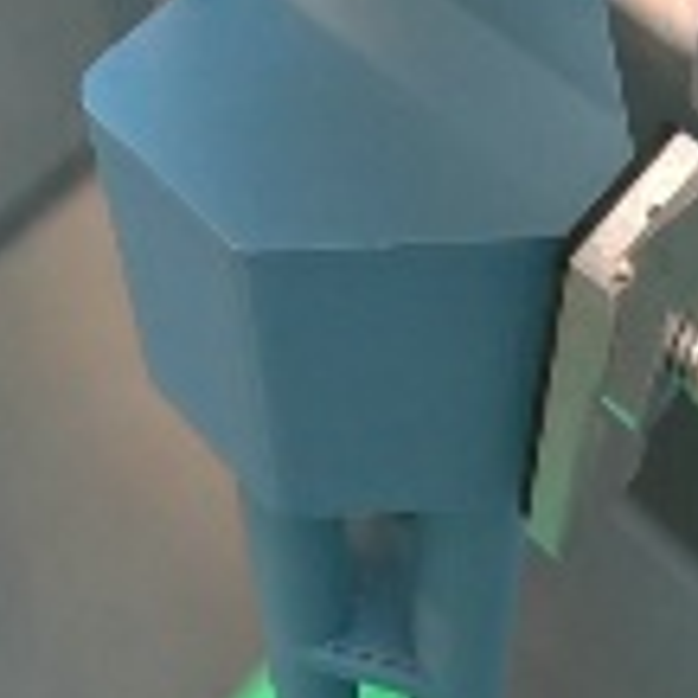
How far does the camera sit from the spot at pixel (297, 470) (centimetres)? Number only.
14.3
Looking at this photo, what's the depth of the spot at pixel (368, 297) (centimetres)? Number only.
12.4
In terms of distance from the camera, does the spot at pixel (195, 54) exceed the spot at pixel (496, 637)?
No
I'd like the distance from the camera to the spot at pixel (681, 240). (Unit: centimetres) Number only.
11.1
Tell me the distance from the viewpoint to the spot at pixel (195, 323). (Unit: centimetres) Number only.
14.0
